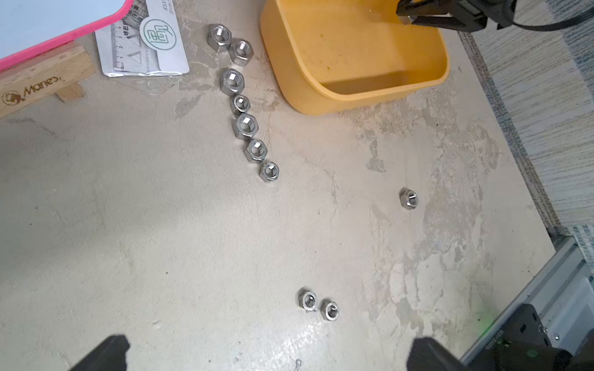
Measured from the camera, the spot at pixel x=210, y=188 is twenty-eight centimetres away.
The camera is separated from the spot at pixel x=515, y=78 by fifty-seven centimetres.
The segment joining the spot at pixel x=158, y=156 and the spot at pixel x=407, y=293 has a length of thirty-one centimetres.
